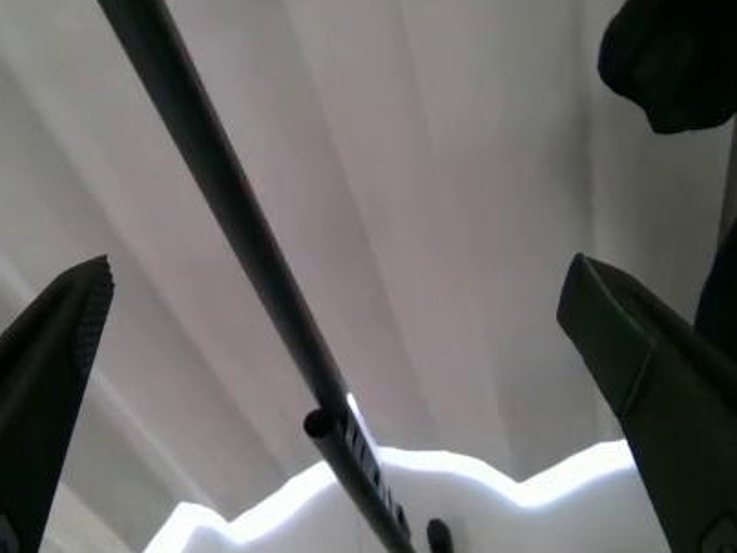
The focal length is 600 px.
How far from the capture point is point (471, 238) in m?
0.756

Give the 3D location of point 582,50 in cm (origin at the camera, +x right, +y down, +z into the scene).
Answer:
(20.1, -21.6, 59.8)

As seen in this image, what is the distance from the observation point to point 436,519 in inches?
42.02

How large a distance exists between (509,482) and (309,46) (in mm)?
830

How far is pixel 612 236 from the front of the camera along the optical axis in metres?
0.765

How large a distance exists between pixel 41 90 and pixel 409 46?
37.2 centimetres

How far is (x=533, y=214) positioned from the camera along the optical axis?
736 millimetres

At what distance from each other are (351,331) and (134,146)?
429mm

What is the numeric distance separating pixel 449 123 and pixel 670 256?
0.355 meters

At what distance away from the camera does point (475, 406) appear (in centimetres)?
101.5

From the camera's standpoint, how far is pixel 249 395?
98.9cm

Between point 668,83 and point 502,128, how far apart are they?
0.658 feet

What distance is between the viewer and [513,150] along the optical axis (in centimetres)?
67.3

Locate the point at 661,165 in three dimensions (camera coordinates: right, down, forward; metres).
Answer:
(0.317, -0.122, 0.697)

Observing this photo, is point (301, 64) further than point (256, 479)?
No

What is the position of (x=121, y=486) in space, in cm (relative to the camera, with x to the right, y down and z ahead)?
(-45.8, 38.9, 103.4)

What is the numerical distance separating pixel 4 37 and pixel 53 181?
166 mm

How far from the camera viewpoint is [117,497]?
1.047m

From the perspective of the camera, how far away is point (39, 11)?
51.3cm

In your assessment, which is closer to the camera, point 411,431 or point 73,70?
point 73,70

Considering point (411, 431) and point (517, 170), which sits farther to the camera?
point (411, 431)
